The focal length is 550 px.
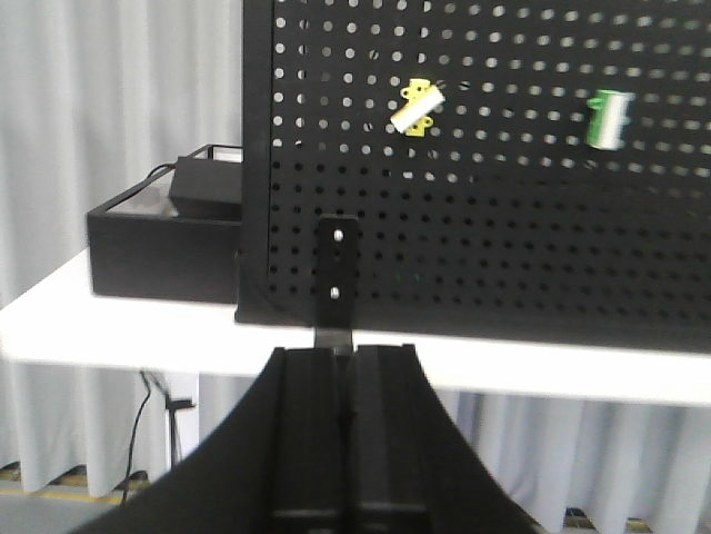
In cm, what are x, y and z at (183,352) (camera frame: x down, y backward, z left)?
(8.4, -42.1, 12.2)

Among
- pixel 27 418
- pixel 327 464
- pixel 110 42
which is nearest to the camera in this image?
pixel 327 464

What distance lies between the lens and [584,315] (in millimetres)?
437

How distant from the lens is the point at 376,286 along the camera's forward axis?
1.419ft

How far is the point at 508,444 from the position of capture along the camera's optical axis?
1.290 m

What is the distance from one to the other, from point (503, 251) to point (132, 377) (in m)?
1.086

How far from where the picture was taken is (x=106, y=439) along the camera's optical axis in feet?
4.233

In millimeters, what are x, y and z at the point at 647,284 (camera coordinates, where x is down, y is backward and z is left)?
(32, -430, -236)

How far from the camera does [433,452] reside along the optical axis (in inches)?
3.18

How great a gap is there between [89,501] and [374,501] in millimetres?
1518

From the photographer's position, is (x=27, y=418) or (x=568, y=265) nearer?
(x=568, y=265)

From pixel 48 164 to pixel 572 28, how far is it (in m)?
1.087

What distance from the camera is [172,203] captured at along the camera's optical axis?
1.528ft

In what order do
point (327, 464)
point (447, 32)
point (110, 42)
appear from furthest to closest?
1. point (110, 42)
2. point (447, 32)
3. point (327, 464)

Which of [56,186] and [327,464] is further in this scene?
[56,186]

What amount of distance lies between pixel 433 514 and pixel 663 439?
148.4 centimetres

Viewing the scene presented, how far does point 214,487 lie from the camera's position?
0.070 metres

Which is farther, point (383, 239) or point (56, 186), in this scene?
point (56, 186)

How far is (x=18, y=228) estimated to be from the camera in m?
1.166

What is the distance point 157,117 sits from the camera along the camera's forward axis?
1107 mm

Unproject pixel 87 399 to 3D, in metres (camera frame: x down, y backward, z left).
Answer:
(0.352, -1.236, 0.574)

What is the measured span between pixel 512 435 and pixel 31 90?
4.201 feet

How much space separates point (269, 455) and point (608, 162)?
39.4 centimetres
